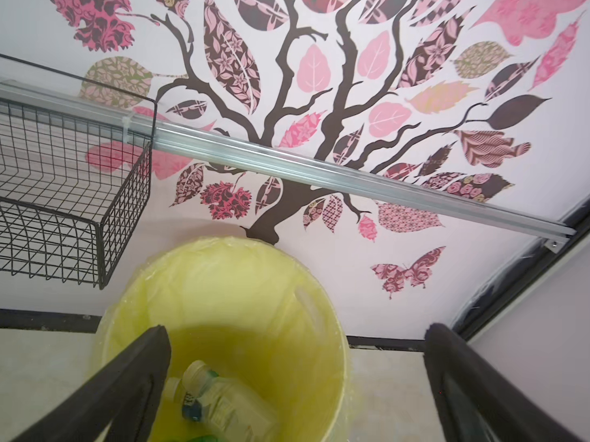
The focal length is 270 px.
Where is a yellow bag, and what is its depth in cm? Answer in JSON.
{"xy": [242, 307], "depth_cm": 47.3}
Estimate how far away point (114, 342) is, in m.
0.263
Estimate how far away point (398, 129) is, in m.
0.431
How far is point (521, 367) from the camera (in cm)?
64.0
